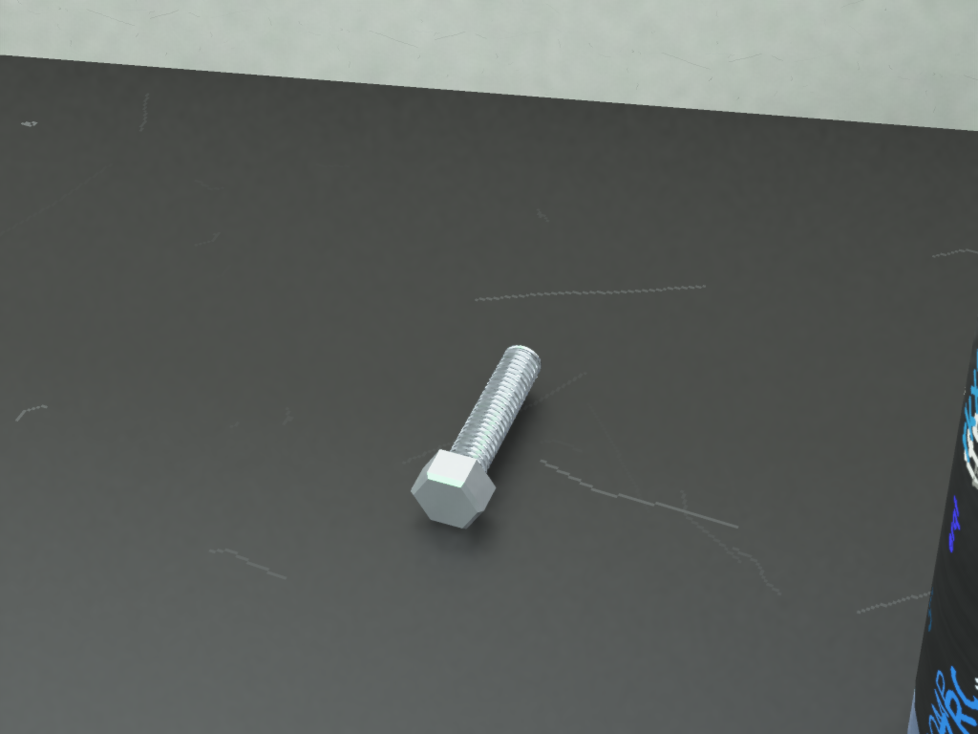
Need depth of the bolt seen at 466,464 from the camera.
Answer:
413 mm.
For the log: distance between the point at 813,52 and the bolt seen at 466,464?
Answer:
138 mm.
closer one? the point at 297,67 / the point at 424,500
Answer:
The point at 424,500.
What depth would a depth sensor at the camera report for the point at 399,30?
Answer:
506 mm.
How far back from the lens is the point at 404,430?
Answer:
438 mm.
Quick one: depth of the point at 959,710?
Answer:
344 mm.
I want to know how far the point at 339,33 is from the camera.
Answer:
509 mm.
